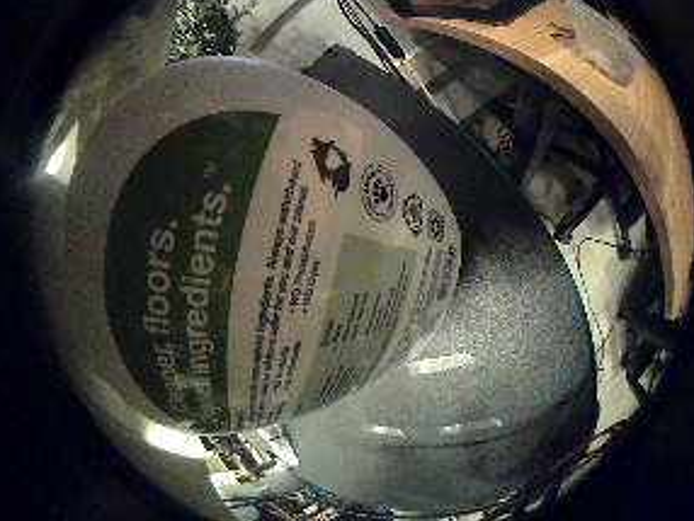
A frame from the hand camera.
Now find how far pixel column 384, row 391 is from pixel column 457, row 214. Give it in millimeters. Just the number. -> 148
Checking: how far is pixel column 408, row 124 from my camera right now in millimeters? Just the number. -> 127
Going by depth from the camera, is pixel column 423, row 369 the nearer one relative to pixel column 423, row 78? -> Yes.
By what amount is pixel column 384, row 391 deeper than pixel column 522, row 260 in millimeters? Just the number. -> 56
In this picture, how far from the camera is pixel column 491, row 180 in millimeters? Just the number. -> 89
